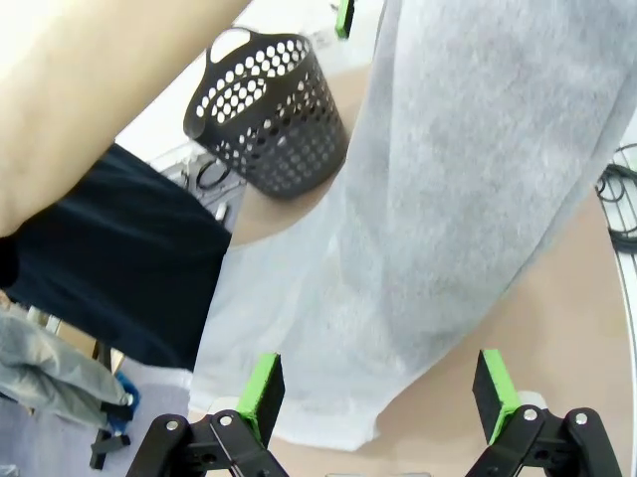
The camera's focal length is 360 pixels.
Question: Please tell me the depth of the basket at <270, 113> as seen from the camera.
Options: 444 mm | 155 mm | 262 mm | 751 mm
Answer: 444 mm

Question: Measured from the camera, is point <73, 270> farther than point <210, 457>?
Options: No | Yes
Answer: Yes

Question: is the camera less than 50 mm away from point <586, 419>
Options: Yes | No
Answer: No

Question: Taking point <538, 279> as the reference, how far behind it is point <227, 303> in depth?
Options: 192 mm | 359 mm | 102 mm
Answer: 192 mm

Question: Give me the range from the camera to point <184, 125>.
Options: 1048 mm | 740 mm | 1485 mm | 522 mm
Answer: 522 mm

